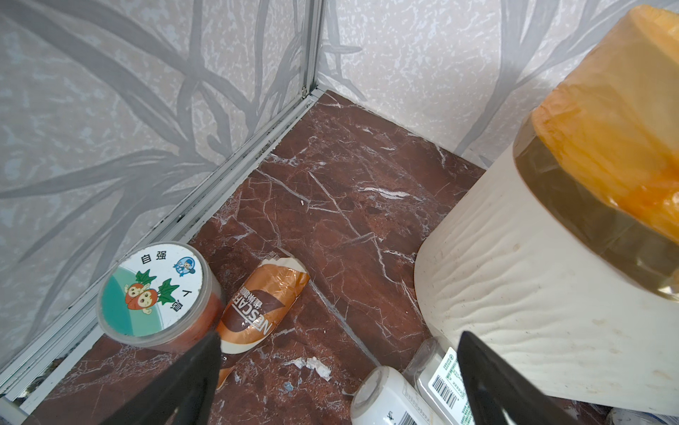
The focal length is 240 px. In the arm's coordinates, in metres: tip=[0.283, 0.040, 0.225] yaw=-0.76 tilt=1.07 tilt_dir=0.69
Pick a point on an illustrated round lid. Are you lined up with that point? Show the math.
Illustrated round lid: pixel (152, 289)
Where the gripper would land if lowered straight down: (293, 373)
Error right in the picture ~ -0.133 m
Error up in the picture ~ 0.053 m
Picture right, in the arm's axes = (cos(yaw), sin(yaw)) = (cos(-0.76), sin(-0.76)) = (0.725, -0.689)
Picture up, in the arm's axes = (-sin(yaw), cos(yaw)) = (0.689, 0.725)
Move = error right * picture right + error up * picture up = -0.133 * (0.725, -0.689) + 0.053 * (0.689, 0.725) = (-0.060, 0.130) m
Goal = tip + move = (0.283, 0.040) + (-0.060, 0.130) = (0.223, 0.170) m
Distance to move = sqrt((-0.060)**2 + 0.130**2) = 0.143 m
Lined up (within 0.02 m)? 0.143 >= 0.02, so no
